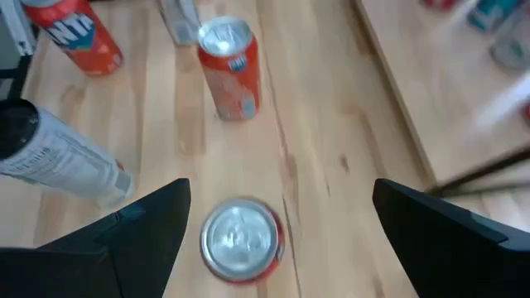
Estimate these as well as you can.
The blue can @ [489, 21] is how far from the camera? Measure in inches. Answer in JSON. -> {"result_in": 13.4}
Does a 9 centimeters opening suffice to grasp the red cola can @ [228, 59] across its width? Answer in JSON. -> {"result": true}
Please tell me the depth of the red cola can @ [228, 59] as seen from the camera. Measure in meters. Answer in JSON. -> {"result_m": 0.263}
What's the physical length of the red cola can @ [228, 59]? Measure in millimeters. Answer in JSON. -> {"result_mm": 125}
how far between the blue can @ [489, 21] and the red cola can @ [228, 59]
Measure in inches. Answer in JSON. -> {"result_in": 13.4}
